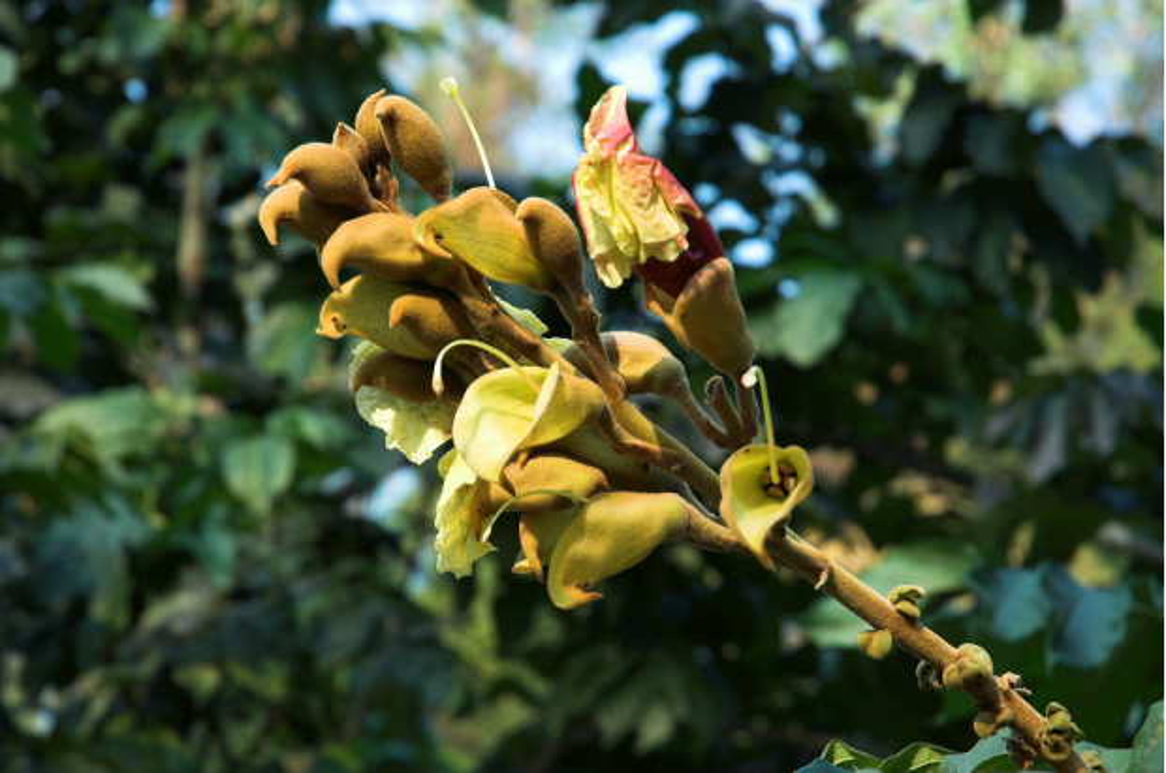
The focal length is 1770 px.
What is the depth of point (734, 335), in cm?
38.8
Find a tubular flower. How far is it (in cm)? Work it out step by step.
Location: (627, 196)
Edges: (604, 94), (644, 262)
Apparent size = sqrt((644 - 604)**2 + (262 - 94)**2) = 173 px
Real size ~ 3.7 cm
Depth = focal length * real size / apparent size = 1770 * 3.7 / 173 = 37.9 cm
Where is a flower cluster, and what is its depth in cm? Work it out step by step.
Location: (523, 375)
Edges: (305, 145), (772, 563)
Apparent size = sqrt((772 - 305)**2 + (563 - 145)**2) = 627 px
Real size ~ 13.5 cm
Depth = focal length * real size / apparent size = 1770 * 13.5 / 627 = 38.1 cm
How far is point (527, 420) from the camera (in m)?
0.37
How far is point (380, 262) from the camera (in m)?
0.38
